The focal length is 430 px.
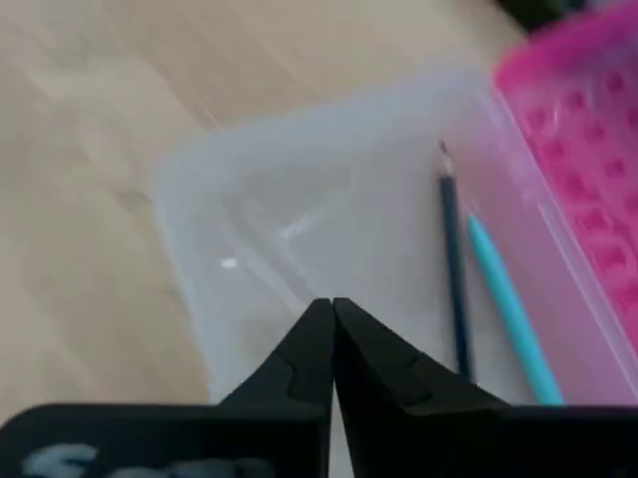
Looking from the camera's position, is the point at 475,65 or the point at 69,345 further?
the point at 475,65

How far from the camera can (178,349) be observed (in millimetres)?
164

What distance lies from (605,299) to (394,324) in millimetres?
79

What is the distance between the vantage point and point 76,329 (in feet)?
0.527

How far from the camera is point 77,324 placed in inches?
6.35

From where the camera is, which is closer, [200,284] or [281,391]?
[281,391]

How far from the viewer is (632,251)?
17.6 cm

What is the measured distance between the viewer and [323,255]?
17.8 cm

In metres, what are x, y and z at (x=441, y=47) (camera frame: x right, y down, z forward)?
(0.060, -0.094, 0.216)

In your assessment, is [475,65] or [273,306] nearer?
[273,306]

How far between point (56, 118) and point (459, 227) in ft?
0.594

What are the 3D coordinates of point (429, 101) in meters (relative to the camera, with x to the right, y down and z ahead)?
(0.052, -0.065, 0.207)

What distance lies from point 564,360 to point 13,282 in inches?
8.47

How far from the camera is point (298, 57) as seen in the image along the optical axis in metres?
0.205

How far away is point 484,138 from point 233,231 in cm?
11.5

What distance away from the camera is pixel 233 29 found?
8.07 inches

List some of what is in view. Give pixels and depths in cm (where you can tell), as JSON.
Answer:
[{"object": "dark pencil", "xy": [452, 267], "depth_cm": 17.9}, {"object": "teal pencil", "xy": [512, 319], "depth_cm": 17.1}, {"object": "clear box", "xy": [299, 226]}]

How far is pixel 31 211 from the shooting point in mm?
170
